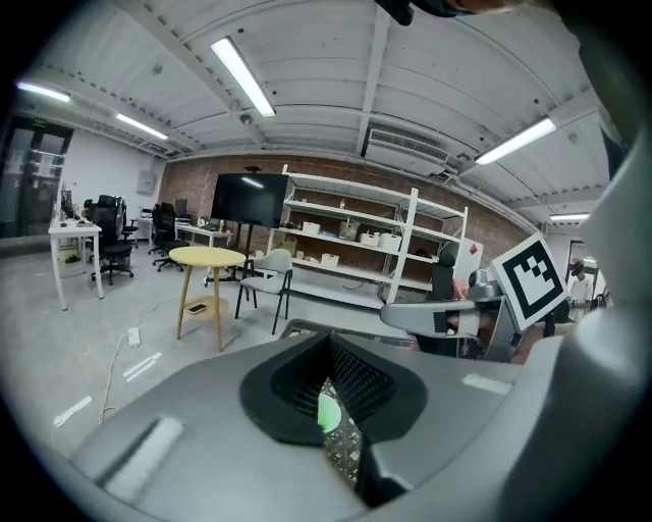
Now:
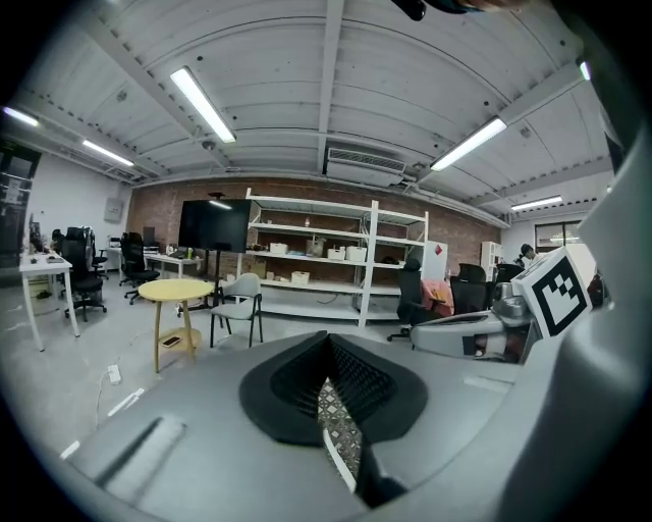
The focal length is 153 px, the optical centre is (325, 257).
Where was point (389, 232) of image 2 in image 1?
[425, 224]
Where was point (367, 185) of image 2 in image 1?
[406, 172]
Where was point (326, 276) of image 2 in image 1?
[355, 262]
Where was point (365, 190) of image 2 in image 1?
[404, 177]
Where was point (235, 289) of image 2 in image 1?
[266, 263]
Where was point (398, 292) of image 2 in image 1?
[429, 287]
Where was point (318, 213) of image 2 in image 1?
[353, 196]
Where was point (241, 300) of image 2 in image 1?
[269, 276]
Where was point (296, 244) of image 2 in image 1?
[329, 225]
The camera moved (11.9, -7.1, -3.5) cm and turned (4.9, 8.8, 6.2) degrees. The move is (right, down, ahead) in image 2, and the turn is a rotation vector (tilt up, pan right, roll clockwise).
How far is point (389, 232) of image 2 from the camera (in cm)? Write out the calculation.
Match in image 1: (425, 224)
Lens distortion: too large to triangulate
Depth ≈ 295.6 cm
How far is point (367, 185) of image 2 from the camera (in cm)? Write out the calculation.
Match in image 1: (406, 172)
Lens distortion: too large to triangulate
Depth ≈ 279.8 cm
